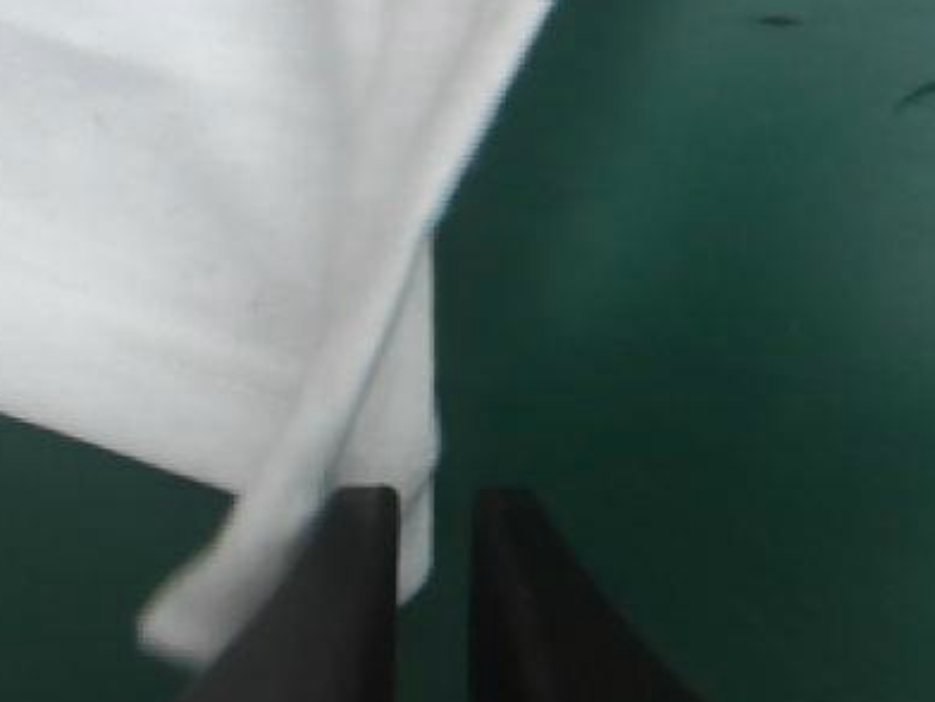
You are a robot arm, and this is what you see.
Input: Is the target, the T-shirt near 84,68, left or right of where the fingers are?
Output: left
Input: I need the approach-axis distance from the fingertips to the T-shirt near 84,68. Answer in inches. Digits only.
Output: 2
